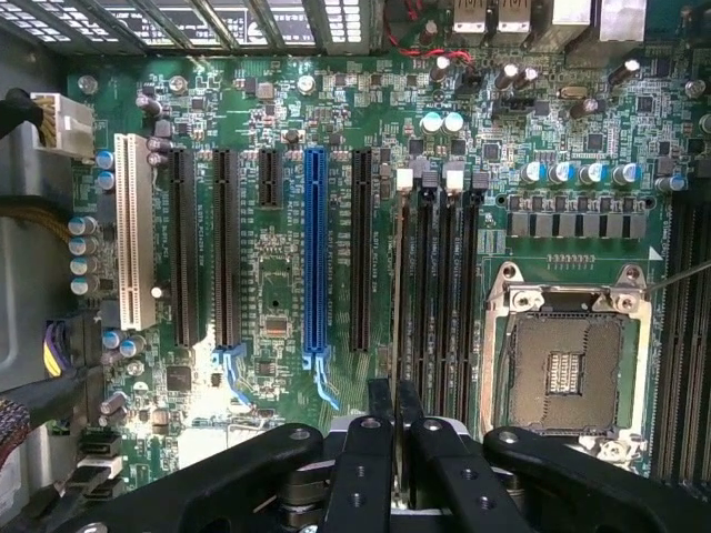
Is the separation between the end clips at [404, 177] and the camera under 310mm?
yes
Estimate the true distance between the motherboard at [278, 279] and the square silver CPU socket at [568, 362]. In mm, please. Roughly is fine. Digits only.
140
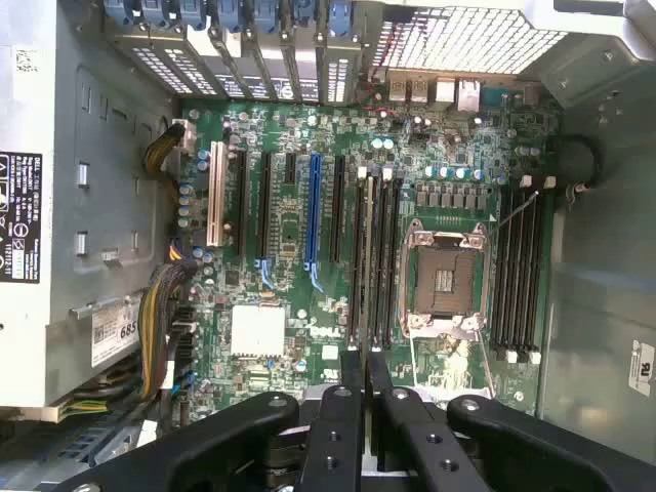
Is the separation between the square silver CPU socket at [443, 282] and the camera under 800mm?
yes
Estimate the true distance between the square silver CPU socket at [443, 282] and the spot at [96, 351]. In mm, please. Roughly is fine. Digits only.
263
